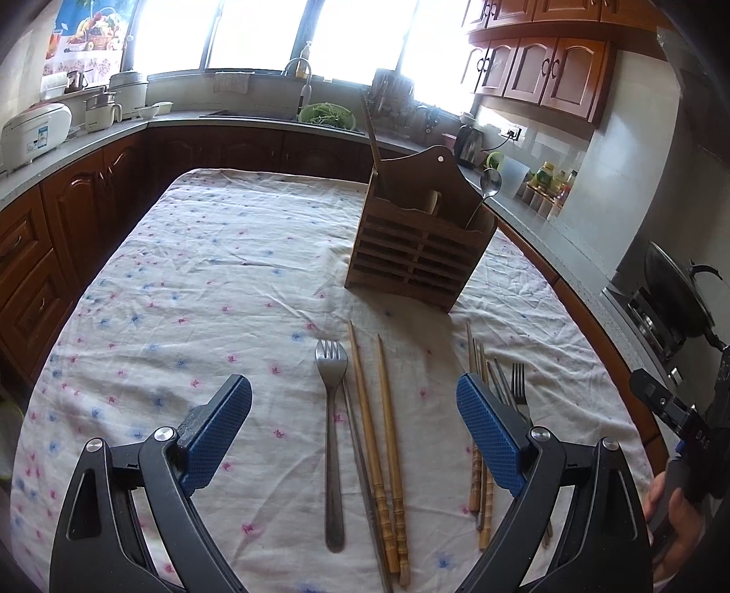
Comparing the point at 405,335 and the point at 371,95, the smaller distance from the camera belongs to the point at 405,335.
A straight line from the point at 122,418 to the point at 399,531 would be 8.7 in long.
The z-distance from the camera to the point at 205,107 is 50.6 in.
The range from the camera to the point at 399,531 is 5.6 in.
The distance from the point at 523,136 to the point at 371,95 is 36.4 in.
